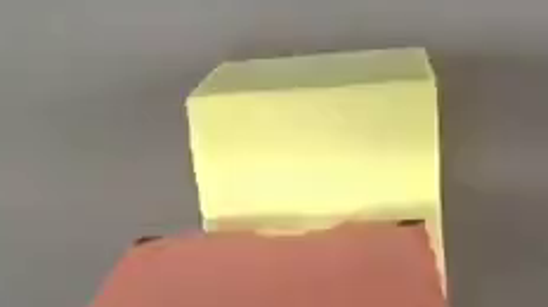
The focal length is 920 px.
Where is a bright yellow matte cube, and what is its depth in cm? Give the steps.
Location: (308, 142)
Opposite edges: (194, 166), (437, 157)
Size in pixels = sqrt((437 - 194)^2 + (166 - 157)^2) = 243 px
True size ≈ 5.9 cm
Depth = focal length * true size / size in pixels = 920 * 5.9 / 243 = 22.3 cm
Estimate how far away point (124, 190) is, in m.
0.29
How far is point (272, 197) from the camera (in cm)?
22.6
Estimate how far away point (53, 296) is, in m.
0.30
